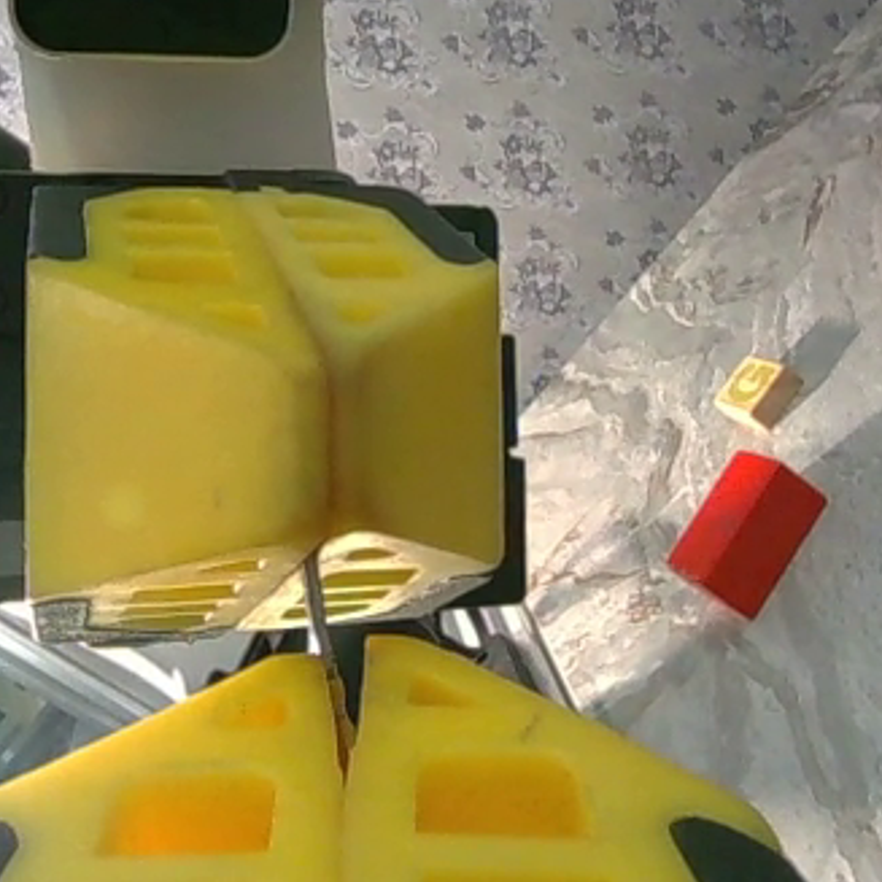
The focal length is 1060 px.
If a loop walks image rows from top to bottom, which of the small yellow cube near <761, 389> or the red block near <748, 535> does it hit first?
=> The small yellow cube
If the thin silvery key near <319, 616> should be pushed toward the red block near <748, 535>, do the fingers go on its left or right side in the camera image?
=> Left
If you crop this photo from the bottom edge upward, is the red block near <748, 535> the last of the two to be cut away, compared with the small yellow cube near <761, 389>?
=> No
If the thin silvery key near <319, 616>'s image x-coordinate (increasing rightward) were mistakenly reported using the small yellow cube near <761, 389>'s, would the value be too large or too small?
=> Too large
